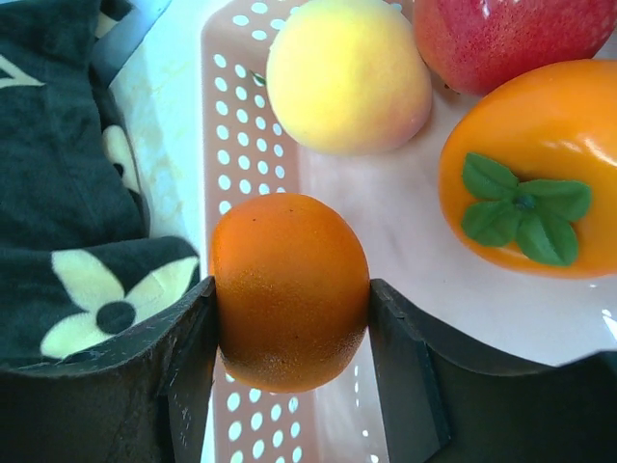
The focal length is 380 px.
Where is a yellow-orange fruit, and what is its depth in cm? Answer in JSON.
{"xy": [347, 72], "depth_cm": 16.8}
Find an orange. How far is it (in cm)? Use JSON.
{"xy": [290, 290], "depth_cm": 11.8}
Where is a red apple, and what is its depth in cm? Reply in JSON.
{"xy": [501, 40], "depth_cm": 14.0}
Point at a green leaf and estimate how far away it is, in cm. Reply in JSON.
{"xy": [557, 197], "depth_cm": 12.4}
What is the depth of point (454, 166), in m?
0.151
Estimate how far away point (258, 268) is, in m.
0.119
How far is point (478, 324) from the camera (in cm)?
19.3
